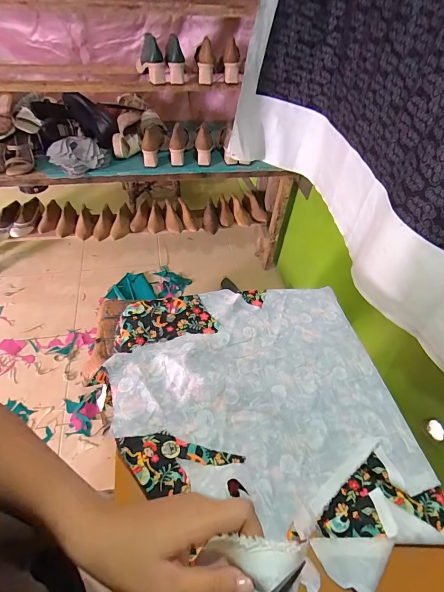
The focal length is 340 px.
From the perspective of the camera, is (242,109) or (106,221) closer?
(242,109)

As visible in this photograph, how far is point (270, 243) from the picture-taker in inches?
65.49

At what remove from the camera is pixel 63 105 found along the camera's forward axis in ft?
4.177

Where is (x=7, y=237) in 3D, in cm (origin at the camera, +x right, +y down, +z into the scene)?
(-93.0, -25.4, 145.3)

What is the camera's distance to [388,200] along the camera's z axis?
32.06 inches

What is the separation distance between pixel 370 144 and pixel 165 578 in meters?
1.016

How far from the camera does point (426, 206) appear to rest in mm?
678

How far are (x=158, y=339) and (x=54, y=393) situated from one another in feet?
2.831

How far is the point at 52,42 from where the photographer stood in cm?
121.6

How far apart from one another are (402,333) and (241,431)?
1.981 feet

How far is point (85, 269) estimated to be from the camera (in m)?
1.654

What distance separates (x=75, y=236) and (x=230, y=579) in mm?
1514

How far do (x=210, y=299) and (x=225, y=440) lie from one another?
0.958 feet

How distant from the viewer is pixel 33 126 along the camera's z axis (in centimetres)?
123.7

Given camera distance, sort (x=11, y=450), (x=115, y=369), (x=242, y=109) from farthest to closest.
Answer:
(x=242, y=109) > (x=115, y=369) > (x=11, y=450)

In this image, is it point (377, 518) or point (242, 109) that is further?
point (242, 109)

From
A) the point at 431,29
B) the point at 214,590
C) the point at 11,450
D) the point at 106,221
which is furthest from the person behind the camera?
the point at 106,221

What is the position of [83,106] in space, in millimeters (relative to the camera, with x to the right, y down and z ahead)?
(-515, -704, 1249)

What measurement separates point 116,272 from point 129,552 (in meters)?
1.557

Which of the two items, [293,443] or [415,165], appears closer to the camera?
[293,443]

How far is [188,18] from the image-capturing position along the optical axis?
45.46 inches

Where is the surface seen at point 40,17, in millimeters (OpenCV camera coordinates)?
(-581, -889, 1072)

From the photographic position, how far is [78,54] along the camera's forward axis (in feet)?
4.180
